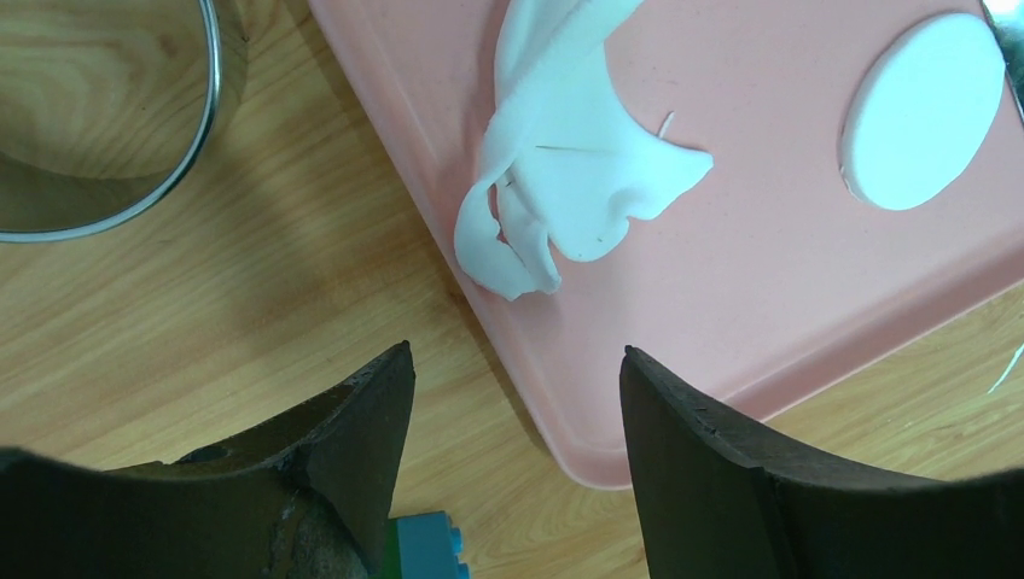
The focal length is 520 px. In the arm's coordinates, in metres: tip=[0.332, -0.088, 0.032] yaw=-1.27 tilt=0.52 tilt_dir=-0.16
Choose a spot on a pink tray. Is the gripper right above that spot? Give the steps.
Pink tray: at (777, 282)
Going straight down, the gripper lands at: (505, 331)
Error right in the picture ≈ 0.107 m
Error up in the picture ≈ 0.004 m
Picture right, in the arm's axes = (cos(yaw), sin(yaw)) = (cos(-1.27), sin(-1.27)) = (0.296, -0.955)
Picture up, in the arm's axes = (-sin(yaw), cos(yaw)) = (0.955, 0.296)
Move = error right * picture right + error up * picture up = 0.107 * (0.296, -0.955) + 0.004 * (0.955, 0.296) = (0.035, -0.101) m
Target = tip + move = (0.332, -0.088) + (0.035, -0.101) = (0.367, -0.189) m
Distance to move = sqrt(0.035^2 + (-0.101)^2) = 0.107 m
Lined up (within 0.02 m)? 0.107 >= 0.02, so no
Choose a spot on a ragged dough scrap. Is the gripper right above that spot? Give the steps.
Ragged dough scrap: at (585, 174)
Going straight down, the gripper lands at: (505, 331)
Error right in the picture ≈ 0.021 m
Error up in the picture ≈ 0.049 m
Picture right, in the arm's axes = (cos(yaw), sin(yaw)) = (cos(-1.27), sin(-1.27)) = (0.296, -0.955)
Picture up, in the arm's axes = (-sin(yaw), cos(yaw)) = (0.955, 0.296)
Move = error right * picture right + error up * picture up = 0.021 * (0.296, -0.955) + 0.049 * (0.955, 0.296) = (0.053, -0.006) m
Target = tip + move = (0.332, -0.088) + (0.053, -0.006) = (0.385, -0.094) m
Distance to move = sqrt(0.053^2 + (-0.006)^2) = 0.053 m
Lined up (within 0.02 m)? 0.053 >= 0.02, so no
